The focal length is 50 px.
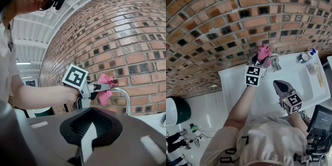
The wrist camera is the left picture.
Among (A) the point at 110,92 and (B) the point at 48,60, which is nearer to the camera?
(A) the point at 110,92

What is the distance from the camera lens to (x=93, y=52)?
1.128 ft

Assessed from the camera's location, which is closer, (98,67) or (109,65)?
(109,65)

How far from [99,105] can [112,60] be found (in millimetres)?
336

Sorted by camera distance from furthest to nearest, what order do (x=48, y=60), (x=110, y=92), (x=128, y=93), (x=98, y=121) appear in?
(x=48, y=60), (x=128, y=93), (x=110, y=92), (x=98, y=121)

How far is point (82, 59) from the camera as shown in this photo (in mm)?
419

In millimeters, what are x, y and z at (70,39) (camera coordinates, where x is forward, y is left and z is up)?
(521, 169, 523)

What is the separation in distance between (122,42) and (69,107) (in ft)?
2.781

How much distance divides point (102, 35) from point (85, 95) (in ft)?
1.373

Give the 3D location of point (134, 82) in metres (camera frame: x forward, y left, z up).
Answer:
(0.191, -0.270, 0.006)

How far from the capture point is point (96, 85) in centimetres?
17.8

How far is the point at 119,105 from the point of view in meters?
0.256

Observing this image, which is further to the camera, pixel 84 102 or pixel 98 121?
pixel 84 102

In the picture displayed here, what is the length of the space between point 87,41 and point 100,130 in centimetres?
53.0

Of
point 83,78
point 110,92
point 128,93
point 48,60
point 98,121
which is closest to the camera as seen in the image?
point 98,121

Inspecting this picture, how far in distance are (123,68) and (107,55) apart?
129mm

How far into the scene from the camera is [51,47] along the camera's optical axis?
3.750 feet

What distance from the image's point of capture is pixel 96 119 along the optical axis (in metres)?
0.086

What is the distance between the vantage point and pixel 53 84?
1026 mm

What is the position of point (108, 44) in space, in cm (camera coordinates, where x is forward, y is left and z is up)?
(26.0, -15.6, 25.7)

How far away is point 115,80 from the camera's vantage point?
26.2 cm

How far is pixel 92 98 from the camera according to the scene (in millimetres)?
207

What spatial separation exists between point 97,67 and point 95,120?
31.5cm
